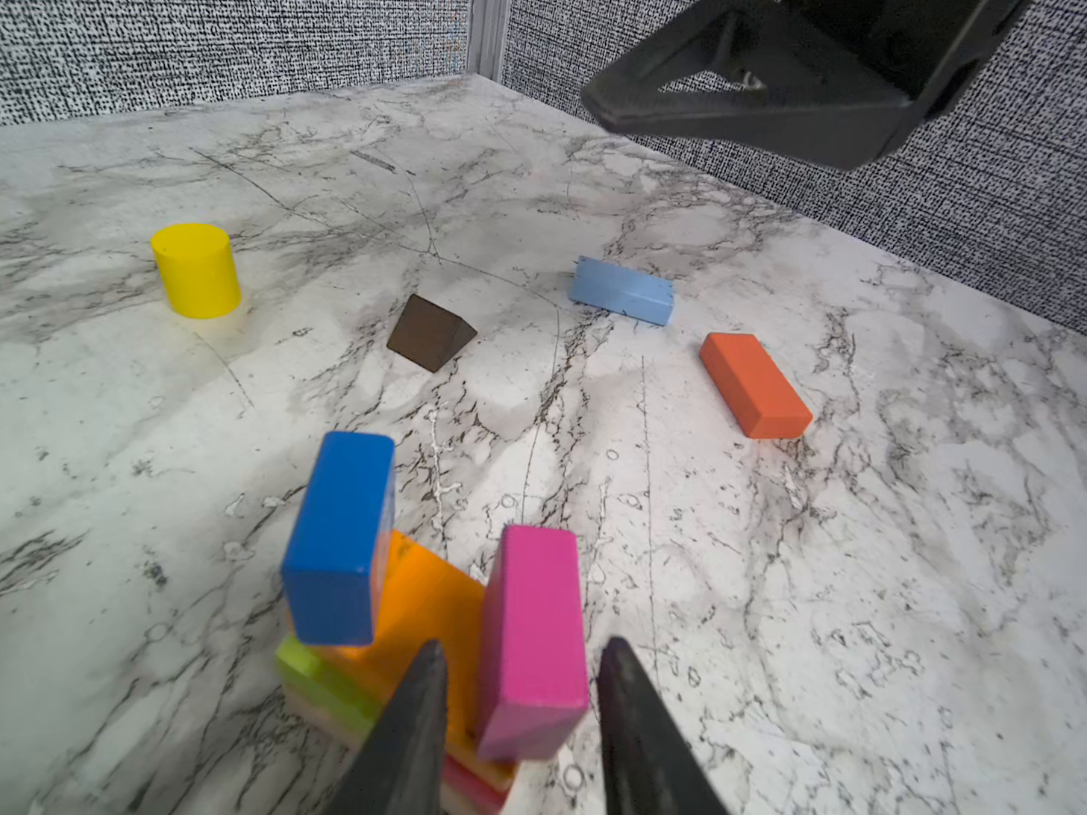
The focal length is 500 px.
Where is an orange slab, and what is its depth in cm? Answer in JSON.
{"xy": [766, 406], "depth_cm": 23.7}
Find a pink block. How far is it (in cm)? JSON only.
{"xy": [533, 633], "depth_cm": 8.4}
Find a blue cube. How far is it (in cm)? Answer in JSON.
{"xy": [339, 548], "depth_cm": 8.9}
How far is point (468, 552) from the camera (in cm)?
17.4
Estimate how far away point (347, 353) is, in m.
0.232
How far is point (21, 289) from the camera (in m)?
0.224
